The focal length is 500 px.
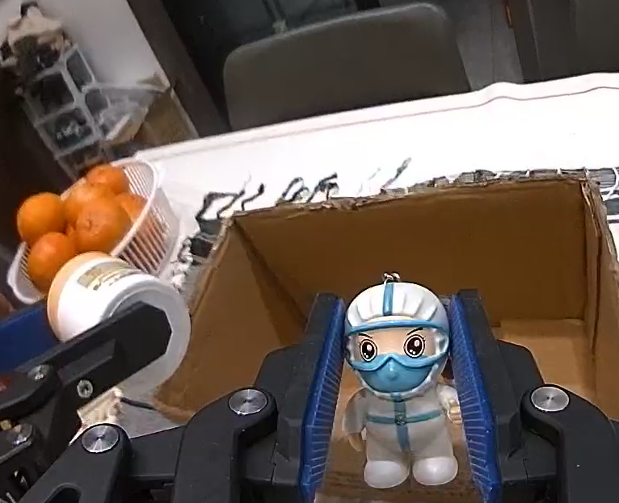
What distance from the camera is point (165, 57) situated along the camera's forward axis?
1.726 metres

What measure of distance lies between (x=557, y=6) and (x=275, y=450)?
1.734m

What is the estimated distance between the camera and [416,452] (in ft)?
0.362

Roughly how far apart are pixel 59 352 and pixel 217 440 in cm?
7.5

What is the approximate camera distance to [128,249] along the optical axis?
1.777ft

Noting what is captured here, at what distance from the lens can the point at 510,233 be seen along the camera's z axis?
0.910ft

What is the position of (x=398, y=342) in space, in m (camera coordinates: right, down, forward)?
(0.019, 0.020, 0.106)

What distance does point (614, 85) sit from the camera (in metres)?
0.490

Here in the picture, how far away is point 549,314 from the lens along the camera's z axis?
12.99 inches

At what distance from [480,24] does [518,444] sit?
102.63 inches

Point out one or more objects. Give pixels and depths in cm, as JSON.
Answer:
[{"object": "box", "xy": [610, 269], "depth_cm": 20.0}, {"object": "small figurine", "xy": [400, 382], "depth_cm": 10.6}]

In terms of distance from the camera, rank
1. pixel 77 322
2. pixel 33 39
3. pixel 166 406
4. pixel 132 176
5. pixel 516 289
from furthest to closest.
pixel 33 39, pixel 132 176, pixel 516 289, pixel 166 406, pixel 77 322

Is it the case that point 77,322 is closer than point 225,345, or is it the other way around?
point 77,322

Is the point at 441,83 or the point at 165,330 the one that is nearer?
the point at 165,330

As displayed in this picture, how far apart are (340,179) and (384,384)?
19.05 inches

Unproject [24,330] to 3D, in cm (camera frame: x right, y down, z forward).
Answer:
(-10.6, 3.2, 16.2)

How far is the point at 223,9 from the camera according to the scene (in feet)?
5.298

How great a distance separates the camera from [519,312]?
337 millimetres
